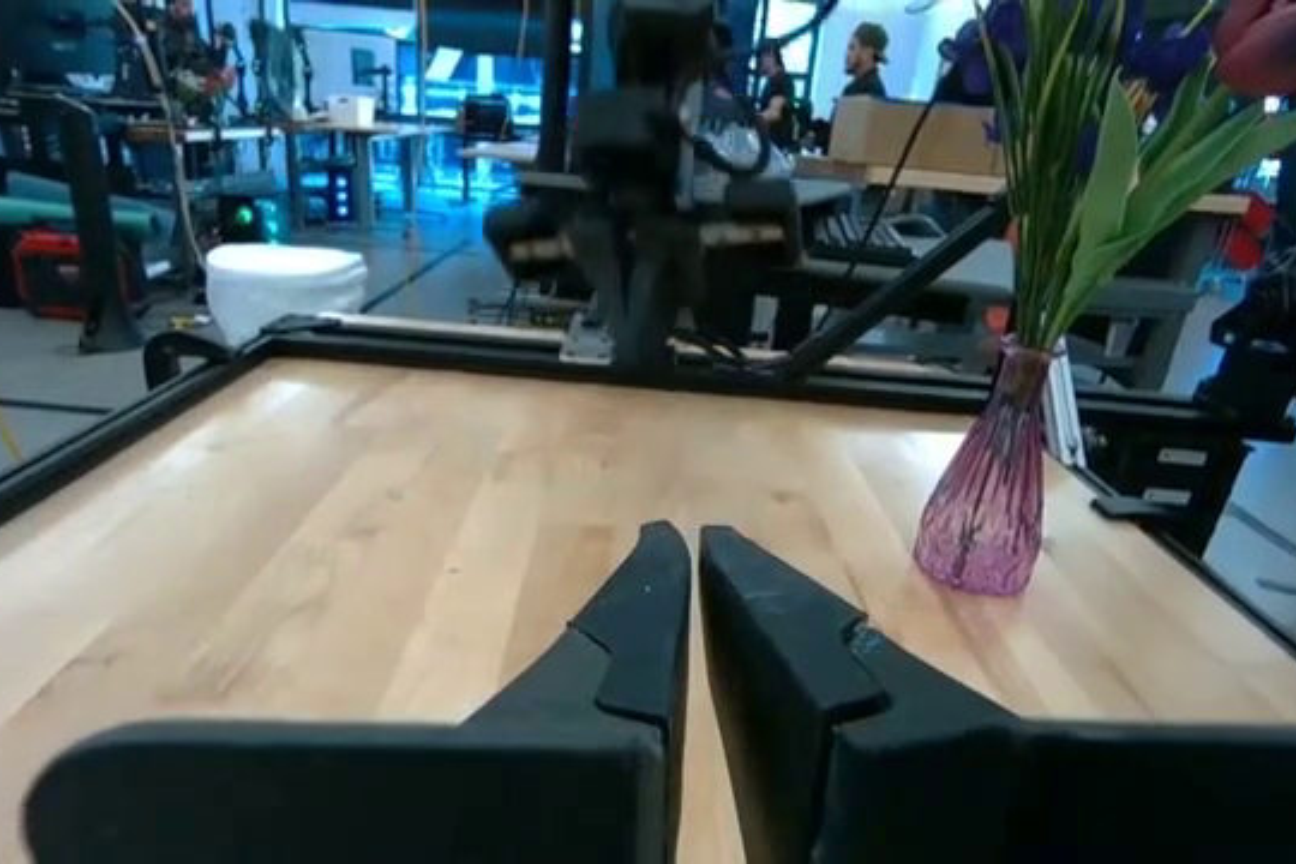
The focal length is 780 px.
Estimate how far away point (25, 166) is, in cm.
373.1
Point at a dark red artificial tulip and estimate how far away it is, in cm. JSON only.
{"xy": [1285, 39], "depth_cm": 32.0}
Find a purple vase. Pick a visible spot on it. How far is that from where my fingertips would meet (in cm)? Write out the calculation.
Where the fingertips would meet: at (695, 577), depth ~ 11.0 cm
Purple vase: at (982, 517), depth ~ 45.2 cm
Ahead = object depth - fingertip depth = 45.2 - 11.0 = 34.2 cm
Right of the fingertips ~ 20.0 cm
Down from the fingertips ~ 2.5 cm
Distance = sqrt(ahead**2 + right**2 + down**2) = sqrt(34.2**2 + 20.0**2 + 2.5**2) = 39.7 cm
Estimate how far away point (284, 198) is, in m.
4.704
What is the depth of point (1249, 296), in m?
0.771
